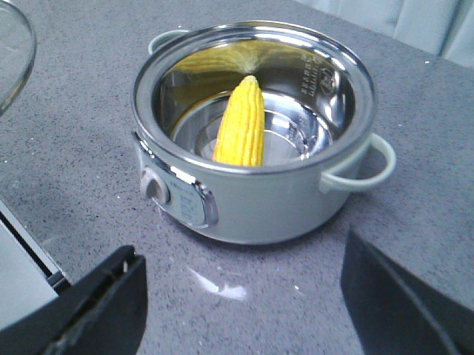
Relative position in the image: is the corn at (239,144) right or left of the pot at (316,85)? Answer: left
Down or up in the picture: which way must the corn go to end up at the pot at (316,85)? Answer: up
Is the pot at (316,85) too wide to fit in the gripper, which opens to 5.9 inches? Answer yes or no. Answer: yes
